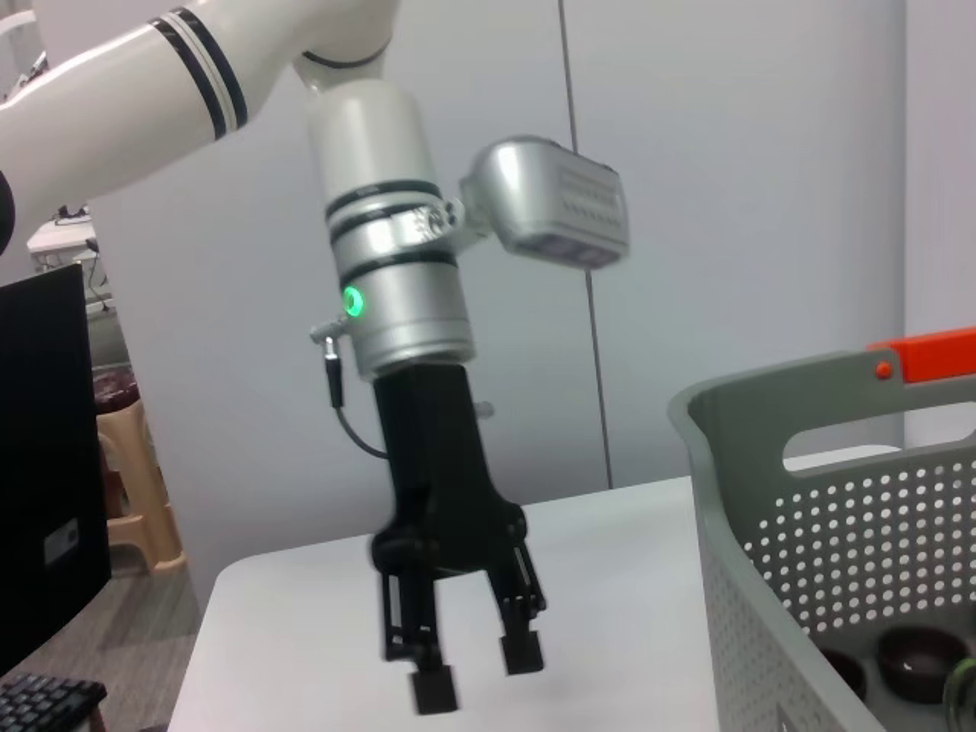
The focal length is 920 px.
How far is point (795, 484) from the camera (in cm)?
48.6
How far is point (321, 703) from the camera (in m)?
0.568
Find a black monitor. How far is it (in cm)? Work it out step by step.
Location: (52, 499)
Opposite edges: (54, 270), (54, 633)
Size in pixels = 633 - 270 = 363 px
True size: about 35.8 cm
Depth = focal length * true size / size in pixels = 920 * 35.8 / 363 = 90.7 cm
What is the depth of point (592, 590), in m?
0.642
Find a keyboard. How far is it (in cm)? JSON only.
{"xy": [35, 702], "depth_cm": 92.3}
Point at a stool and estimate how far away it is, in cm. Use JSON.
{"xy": [147, 526], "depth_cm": 228.6}
